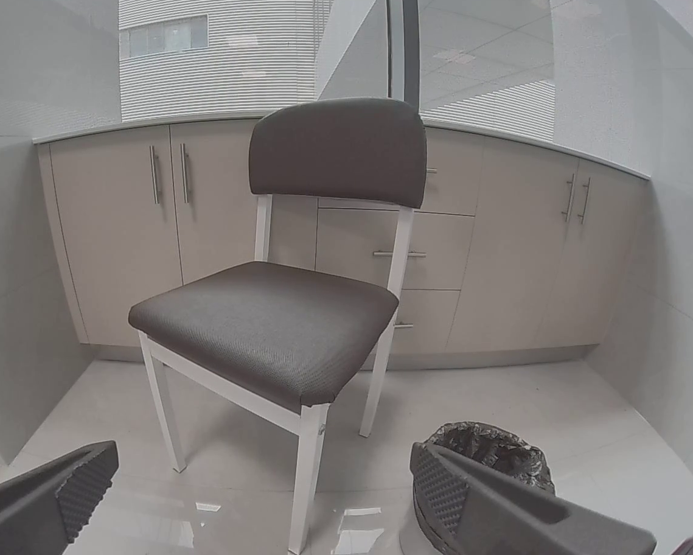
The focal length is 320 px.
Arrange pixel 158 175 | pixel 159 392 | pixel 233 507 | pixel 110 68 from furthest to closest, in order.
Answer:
pixel 110 68, pixel 158 175, pixel 233 507, pixel 159 392

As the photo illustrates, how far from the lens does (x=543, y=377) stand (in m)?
1.165

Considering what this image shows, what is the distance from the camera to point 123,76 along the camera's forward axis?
97.5cm

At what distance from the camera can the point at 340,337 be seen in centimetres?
43.1

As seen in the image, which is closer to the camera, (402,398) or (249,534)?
(249,534)

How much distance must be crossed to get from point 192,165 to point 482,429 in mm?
863

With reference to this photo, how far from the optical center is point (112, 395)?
760mm

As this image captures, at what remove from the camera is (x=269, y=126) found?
648 mm

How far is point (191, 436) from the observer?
0.704 metres

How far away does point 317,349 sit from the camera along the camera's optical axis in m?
0.393

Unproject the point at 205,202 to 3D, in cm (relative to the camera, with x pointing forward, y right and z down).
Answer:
(74.4, -35.2, -19.9)

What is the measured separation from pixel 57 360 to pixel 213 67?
1.237 m

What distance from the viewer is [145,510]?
47.4cm

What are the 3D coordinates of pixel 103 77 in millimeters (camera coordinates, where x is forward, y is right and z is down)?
(852, -872, -806)

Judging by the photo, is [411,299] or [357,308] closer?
[357,308]

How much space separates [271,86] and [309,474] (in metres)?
1.292

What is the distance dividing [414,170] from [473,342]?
28.02 inches

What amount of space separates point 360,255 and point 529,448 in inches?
23.48

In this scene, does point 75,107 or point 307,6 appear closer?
point 75,107

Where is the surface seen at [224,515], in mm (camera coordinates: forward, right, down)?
(526, -229, 506)

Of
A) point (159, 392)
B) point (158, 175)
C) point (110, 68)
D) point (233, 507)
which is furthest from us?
point (110, 68)

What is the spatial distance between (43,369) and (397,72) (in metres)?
1.617

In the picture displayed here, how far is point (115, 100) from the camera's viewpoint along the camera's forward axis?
972mm
